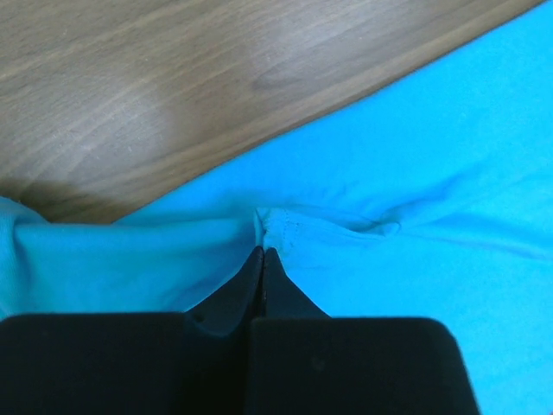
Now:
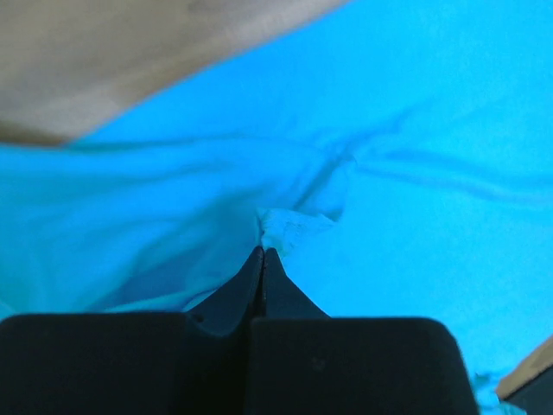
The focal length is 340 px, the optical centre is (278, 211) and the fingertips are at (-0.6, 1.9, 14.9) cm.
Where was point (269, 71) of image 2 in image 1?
[325, 143]
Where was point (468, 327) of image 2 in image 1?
[500, 379]
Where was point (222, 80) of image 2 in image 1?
[280, 153]
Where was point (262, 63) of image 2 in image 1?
[319, 136]
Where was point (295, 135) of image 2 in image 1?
[340, 204]
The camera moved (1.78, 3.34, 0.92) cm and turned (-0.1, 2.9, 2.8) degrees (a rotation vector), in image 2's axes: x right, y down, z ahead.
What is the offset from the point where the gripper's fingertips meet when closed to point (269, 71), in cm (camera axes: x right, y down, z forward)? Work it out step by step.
Match in image 1: (325, 143)
Lens distortion: small
Without the rotation = (325, 143) rotated by (0.1, -2.9, -2.8) degrees = (304, 141)
Shift in y = 141 - 71 = 70 px
Pixels from centre = 141 - 211 = -70 px
Depth = (focal length * move down - pixels from centre * move ahead) / shift = (340 * 3.34 - (-70) * 0.92) / 70 = (1135.6 - (-64.4)) / 70 = 1200 / 70 = 17.1 cm
Right of the camera = (x - centre x) * depth / focal length = (269 - 278) * 17.1 / 340 = -0.5 cm
Down from the camera = (y - centre y) * depth / focal length = (71 - 211) * 17.1 / 340 = -7.0 cm
From the fingertips = (right, down, depth) - fingertips = (-0.5, -7.0, 17.1) - (-0.6, 1.9, 14.9) = (0.1, -8.9, 2.2) cm
Would closing now pinch that exact spot? no
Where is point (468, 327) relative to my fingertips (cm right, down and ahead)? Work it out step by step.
Match in image 1: (500, 379)
Lens distortion: small
Without the rotation = (500, 379) rotated by (0.1, -2.9, -2.8) degrees = (484, 363)
Shift in y = 363 - 327 = 36 px
Pixels from centre = 363 - 211 = 152 px
Depth = (focal length * move down - pixels from centre * move ahead) / shift = (340 * 3.34 - 152 * 0.92) / 36 = (1135.6 - 139.84) / 36 = 995.76 / 36 = 27.7 cm
Right of the camera ≈ 15.7 cm
Down from the camera ≈ 9.6 cm
From the fingertips = (right, down, depth) - fingertips = (15.7, 9.6, 27.7) - (-0.6, 1.9, 14.9) = (16.3, 7.7, 12.8) cm
Would closing now pinch that exact spot? no
